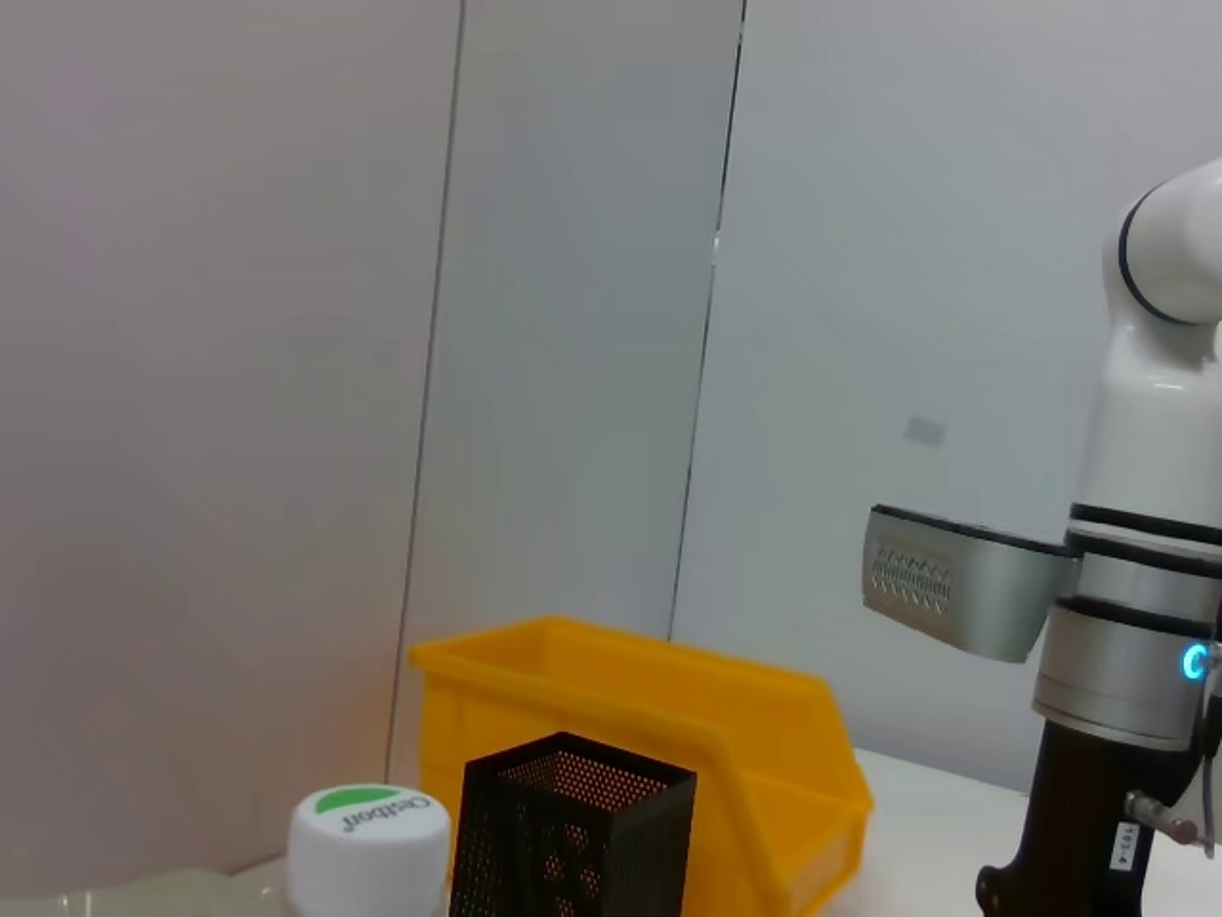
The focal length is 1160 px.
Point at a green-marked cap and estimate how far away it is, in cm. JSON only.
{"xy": [371, 841], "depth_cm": 22.5}
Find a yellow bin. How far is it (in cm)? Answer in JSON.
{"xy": [650, 717], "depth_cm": 54.2}
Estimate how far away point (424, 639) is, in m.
0.71
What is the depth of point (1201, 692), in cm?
44.0
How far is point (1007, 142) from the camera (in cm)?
94.4
